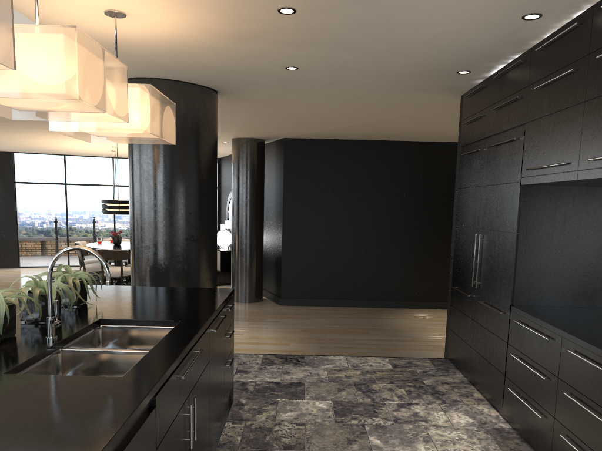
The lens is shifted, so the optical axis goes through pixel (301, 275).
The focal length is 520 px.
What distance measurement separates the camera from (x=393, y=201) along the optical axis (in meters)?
8.44

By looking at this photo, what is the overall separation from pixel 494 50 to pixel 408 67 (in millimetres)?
681

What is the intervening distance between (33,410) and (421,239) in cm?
759

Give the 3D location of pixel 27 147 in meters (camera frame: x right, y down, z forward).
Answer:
(-5.81, -2.71, 11.01)

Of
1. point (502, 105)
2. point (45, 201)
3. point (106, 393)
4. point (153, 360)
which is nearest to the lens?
point (106, 393)

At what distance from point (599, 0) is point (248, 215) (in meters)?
6.47

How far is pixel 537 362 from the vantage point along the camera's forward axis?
315 cm

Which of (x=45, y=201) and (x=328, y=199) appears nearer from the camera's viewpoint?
(x=328, y=199)

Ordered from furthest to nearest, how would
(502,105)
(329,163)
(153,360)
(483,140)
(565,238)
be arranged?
(329,163)
(483,140)
(502,105)
(565,238)
(153,360)

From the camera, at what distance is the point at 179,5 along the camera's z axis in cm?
281

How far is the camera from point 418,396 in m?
4.06

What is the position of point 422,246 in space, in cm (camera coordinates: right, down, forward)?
(201, -47, 854)

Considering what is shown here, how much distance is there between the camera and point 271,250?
9.05 m

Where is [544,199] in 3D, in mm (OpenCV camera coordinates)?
(1624, -502, 3459)

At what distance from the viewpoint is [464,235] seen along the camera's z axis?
461 centimetres

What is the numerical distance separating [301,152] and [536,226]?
211 inches

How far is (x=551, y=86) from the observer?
3052 mm

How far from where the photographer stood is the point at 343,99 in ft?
17.0

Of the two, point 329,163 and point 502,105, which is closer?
point 502,105

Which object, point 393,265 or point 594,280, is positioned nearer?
point 594,280

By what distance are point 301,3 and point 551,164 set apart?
5.44 feet

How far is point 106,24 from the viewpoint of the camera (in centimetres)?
313

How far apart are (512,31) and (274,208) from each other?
5.99 m
